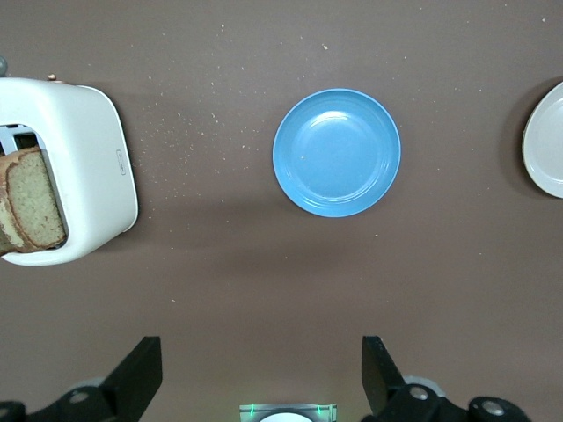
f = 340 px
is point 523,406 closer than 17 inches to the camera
no
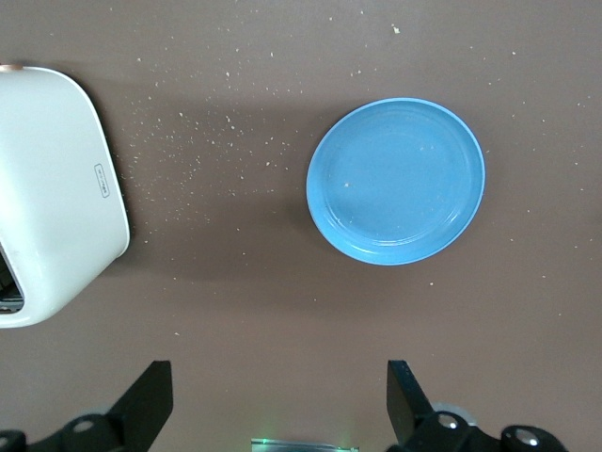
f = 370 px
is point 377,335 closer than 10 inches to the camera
no
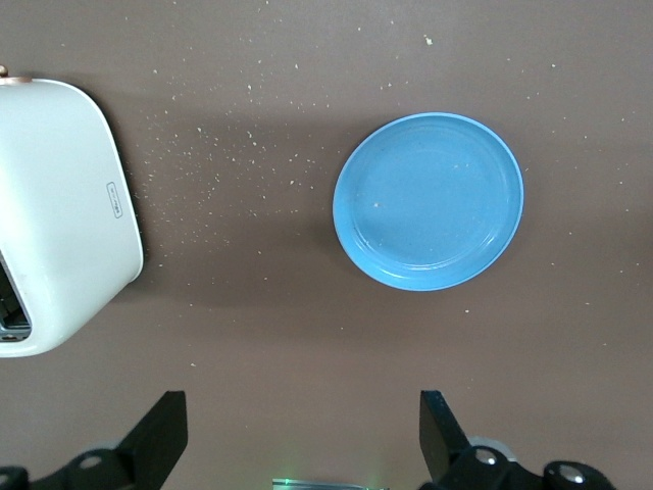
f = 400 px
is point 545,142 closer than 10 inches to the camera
no
